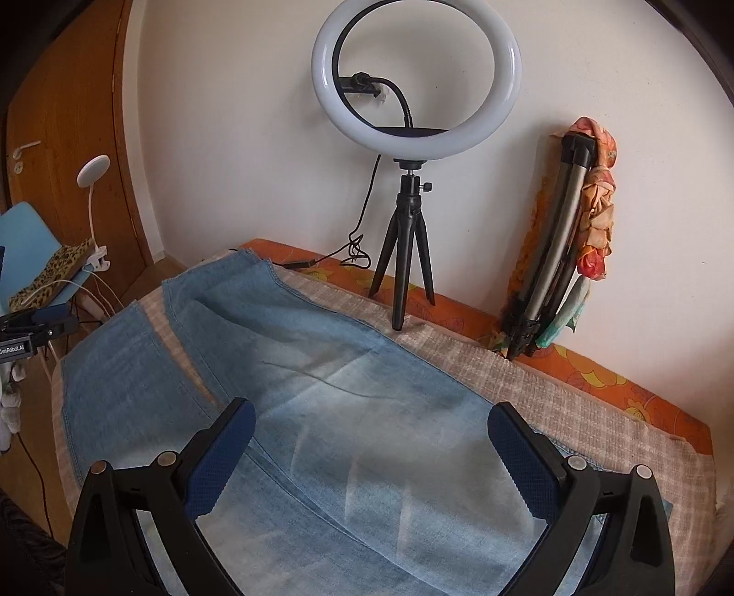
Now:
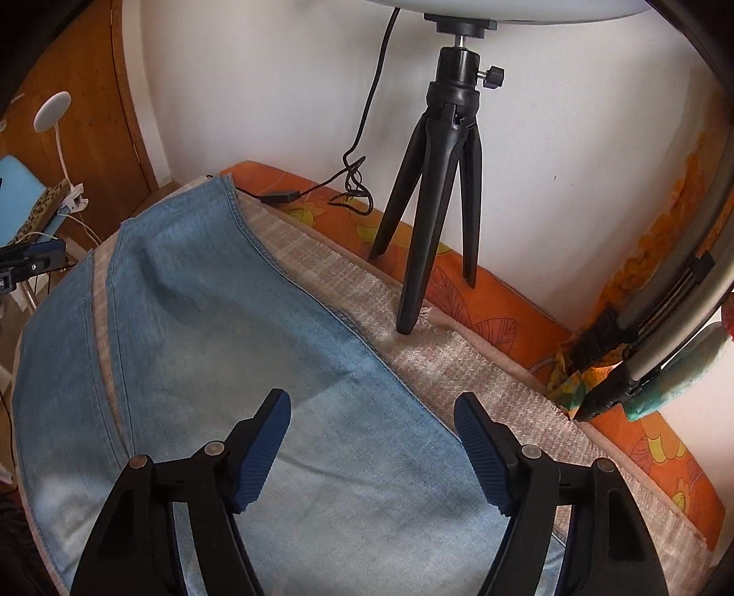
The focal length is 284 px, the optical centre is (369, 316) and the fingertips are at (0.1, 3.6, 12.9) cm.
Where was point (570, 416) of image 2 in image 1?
[504, 354]
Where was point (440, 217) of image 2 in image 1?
[408, 263]
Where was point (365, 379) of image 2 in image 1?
[381, 351]
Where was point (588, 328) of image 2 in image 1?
[505, 309]
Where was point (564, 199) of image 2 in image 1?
[475, 242]
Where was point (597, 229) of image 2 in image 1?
[496, 253]
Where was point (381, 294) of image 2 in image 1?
[381, 312]
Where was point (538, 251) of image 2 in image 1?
[467, 275]
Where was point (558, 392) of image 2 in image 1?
[493, 344]
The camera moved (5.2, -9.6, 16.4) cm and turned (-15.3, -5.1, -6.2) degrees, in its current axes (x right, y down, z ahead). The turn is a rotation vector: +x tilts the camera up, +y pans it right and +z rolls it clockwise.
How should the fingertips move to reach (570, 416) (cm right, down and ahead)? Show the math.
Match in image 1: (504, 354)
Lens distortion: too large to triangulate
Depth ~ 16.6 cm
Right of the camera ~ 15.4 cm
Down from the camera ~ 7.6 cm
From the fingertips = (right, down, depth) - fingertips = (15.4, 7.6, 16.6) - (0.1, 3.6, 12.9) = (15.3, 4.0, 3.7) cm
Between the fingers? no
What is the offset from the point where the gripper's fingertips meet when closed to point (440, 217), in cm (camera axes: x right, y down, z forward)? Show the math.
Match in image 1: (408, 263)
Lens distortion: too large to triangulate
Depth ~ 17.0 cm
Right of the camera ~ 4.5 cm
Down from the camera ~ -6.4 cm
From the fingertips = (right, down, depth) - fingertips = (4.5, -6.4, 17.0) - (0.1, 3.6, 12.9) = (4.4, -10.0, 4.1) cm
Between the fingers? no
